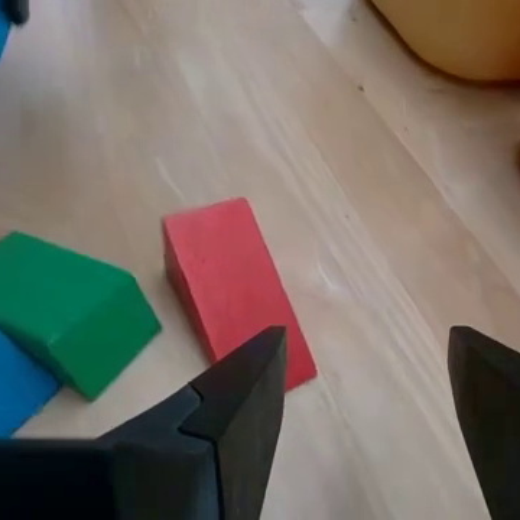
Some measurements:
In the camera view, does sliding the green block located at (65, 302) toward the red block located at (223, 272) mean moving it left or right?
Right
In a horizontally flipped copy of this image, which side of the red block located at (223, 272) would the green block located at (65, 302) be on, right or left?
Right
